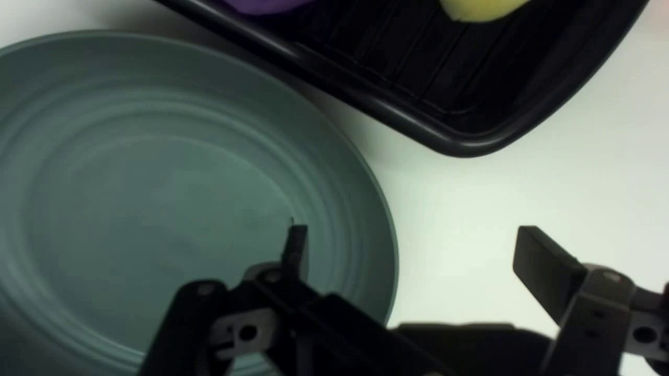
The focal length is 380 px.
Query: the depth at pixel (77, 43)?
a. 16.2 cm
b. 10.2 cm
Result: a. 16.2 cm
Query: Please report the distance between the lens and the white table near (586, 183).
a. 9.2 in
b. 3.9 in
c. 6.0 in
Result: a. 9.2 in
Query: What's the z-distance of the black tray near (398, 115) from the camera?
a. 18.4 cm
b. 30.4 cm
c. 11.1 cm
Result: a. 18.4 cm
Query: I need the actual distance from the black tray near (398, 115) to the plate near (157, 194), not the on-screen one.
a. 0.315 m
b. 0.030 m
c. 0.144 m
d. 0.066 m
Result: c. 0.144 m
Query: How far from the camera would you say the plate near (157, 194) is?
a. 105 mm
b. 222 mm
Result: b. 222 mm
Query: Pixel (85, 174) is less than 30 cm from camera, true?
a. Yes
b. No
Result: a. Yes
